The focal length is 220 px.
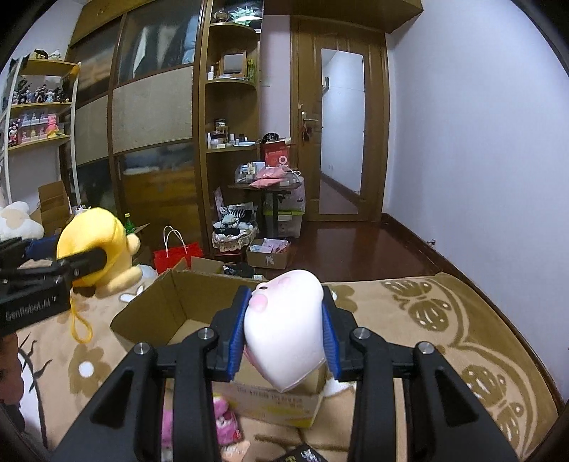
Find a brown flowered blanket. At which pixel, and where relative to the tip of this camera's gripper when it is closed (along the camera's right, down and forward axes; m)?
[445,327], offset (0.290, 0.128, 0.161)

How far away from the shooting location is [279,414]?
0.166 meters

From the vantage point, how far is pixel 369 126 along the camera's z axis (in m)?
1.697

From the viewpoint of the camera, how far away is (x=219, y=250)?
127.3 cm

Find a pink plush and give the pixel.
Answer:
[224, 423]

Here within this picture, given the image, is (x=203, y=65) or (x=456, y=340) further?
(x=203, y=65)

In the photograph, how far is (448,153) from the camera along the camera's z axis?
107.3cm

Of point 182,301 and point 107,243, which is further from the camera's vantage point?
point 182,301

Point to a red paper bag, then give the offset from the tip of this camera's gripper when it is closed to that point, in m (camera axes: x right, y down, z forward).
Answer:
[178, 254], offset (-0.459, 0.043, 0.749)

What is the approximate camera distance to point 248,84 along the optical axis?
112.5 cm

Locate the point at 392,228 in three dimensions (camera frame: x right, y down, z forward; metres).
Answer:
(1.032, -0.076, 1.899)

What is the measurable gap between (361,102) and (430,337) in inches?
78.17

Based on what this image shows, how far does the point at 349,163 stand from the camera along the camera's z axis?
6.139 feet

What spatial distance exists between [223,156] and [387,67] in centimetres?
174.1

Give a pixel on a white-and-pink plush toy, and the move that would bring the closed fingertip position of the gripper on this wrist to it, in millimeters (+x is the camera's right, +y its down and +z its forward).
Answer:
(288, 327), offset (1, 3, -40)

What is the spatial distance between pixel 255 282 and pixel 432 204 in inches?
61.24

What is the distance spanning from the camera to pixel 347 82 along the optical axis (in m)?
1.556

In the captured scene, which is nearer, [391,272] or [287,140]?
[391,272]

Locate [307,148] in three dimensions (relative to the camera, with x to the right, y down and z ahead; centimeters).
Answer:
(20.3, -74.4, 175.4)

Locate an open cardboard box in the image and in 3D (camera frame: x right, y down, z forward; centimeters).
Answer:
(171, 302), at (-17.8, 10.5, 30.4)

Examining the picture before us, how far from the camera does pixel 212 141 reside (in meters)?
1.178

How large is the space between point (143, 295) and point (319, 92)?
192.7 cm
